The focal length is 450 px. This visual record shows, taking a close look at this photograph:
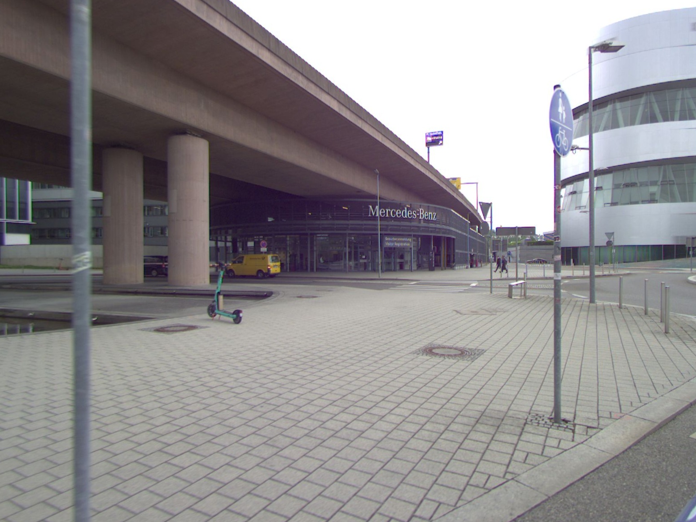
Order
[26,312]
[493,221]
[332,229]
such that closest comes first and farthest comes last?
[26,312] → [493,221] → [332,229]

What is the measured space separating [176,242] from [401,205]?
37719mm

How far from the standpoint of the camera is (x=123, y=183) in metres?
24.6

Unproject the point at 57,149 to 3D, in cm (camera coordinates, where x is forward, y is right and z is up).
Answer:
(3152, -2006, 743)

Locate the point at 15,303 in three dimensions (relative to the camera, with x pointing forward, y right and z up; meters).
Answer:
(13.91, -10.07, -1.23)

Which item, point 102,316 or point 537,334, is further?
point 102,316

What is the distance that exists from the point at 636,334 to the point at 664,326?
4.08 feet

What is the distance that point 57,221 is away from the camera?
80.1 metres

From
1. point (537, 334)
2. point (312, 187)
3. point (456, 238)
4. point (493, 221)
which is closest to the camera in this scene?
point (537, 334)

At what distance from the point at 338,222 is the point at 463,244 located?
26.0 meters

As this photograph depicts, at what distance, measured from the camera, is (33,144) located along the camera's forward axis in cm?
3010

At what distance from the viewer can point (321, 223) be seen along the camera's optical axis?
44.4m

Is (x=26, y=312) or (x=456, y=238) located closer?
(x=26, y=312)

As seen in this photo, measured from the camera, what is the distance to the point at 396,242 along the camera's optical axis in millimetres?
47474

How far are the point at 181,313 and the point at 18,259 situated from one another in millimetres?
55455

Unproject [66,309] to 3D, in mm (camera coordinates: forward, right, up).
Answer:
(12045, -7414, -1224)

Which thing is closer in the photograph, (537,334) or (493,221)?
(537,334)

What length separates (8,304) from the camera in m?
13.4

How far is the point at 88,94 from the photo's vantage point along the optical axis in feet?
6.10

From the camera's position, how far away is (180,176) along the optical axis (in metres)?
22.3

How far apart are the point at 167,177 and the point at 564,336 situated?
20333mm

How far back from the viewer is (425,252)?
58312 mm

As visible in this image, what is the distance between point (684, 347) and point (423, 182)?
47.9 meters
